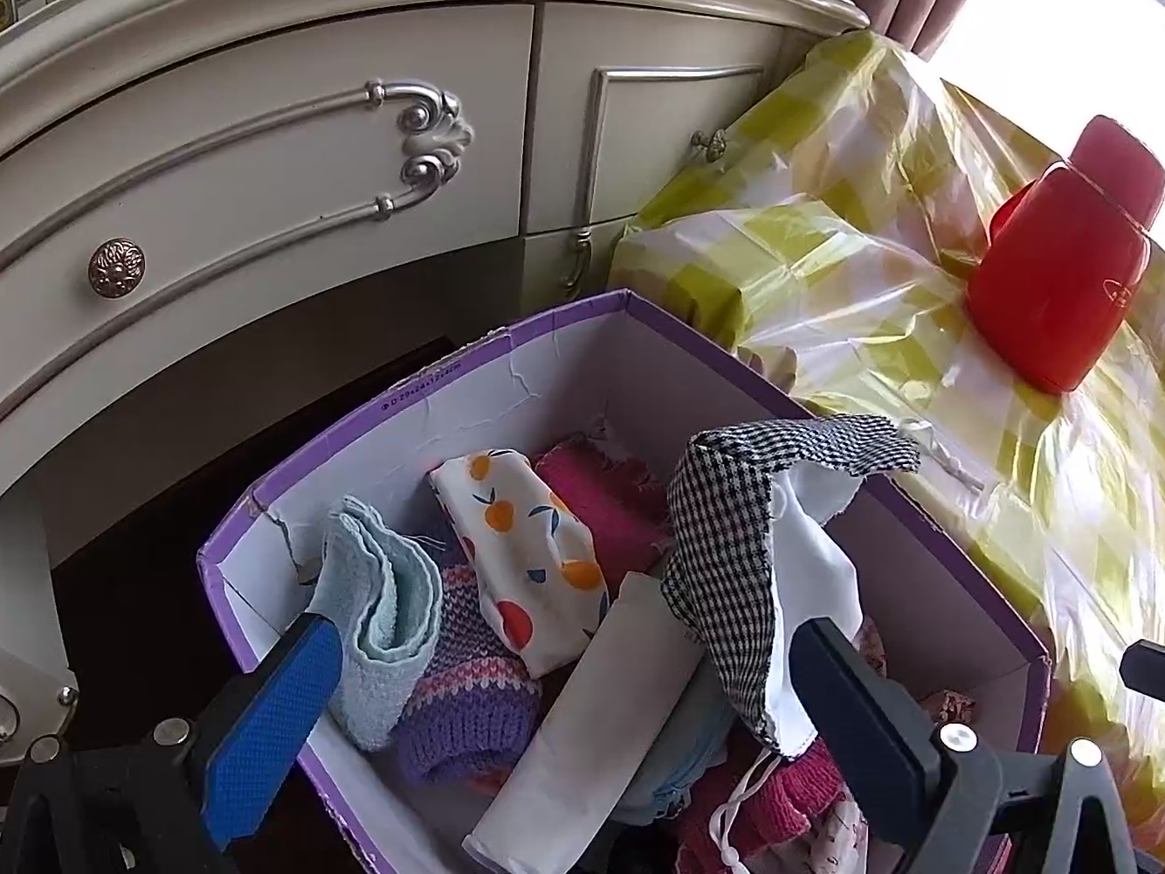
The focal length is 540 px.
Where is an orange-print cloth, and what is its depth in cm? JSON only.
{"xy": [529, 547], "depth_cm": 22.1}
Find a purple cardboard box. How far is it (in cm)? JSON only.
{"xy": [487, 363], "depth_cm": 24.4}
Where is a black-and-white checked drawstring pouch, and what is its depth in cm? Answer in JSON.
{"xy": [727, 547], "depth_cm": 16.1}
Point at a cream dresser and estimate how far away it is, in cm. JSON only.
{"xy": [224, 146], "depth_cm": 17.1}
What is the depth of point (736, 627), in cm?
15.7
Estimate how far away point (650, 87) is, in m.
0.266
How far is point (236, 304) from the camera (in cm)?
23.4
